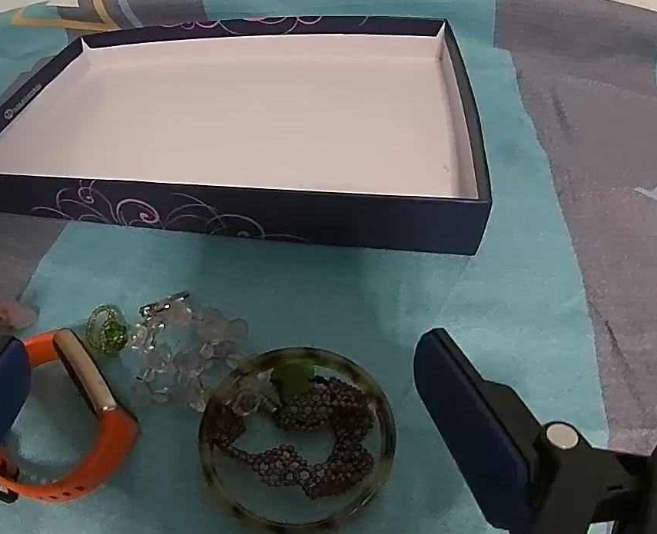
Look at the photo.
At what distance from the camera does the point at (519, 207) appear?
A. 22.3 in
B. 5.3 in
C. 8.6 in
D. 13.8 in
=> C
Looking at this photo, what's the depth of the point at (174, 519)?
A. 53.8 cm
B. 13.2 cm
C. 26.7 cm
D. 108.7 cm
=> B
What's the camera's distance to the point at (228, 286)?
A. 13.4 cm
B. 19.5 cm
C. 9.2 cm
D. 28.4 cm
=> B
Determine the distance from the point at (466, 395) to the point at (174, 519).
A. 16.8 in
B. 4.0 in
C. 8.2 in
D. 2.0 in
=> B
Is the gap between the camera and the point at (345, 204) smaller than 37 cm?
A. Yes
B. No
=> A
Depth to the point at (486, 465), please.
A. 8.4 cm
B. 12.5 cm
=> A
